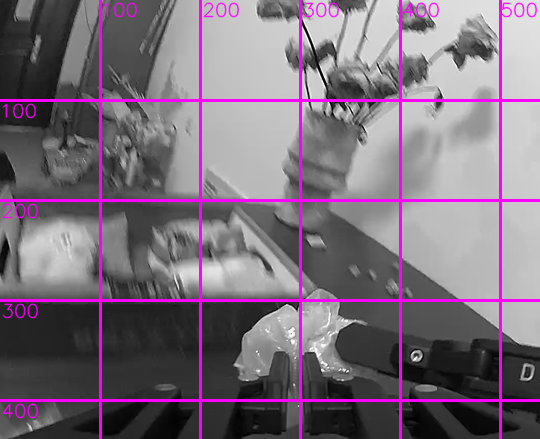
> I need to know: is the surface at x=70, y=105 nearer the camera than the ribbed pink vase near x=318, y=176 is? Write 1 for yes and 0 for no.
0
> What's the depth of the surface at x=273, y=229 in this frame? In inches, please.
30 in
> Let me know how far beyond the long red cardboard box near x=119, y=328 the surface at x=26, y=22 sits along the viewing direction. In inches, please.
119 in
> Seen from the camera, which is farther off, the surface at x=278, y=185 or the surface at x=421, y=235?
The surface at x=278, y=185
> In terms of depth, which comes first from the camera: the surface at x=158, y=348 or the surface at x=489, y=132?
The surface at x=158, y=348
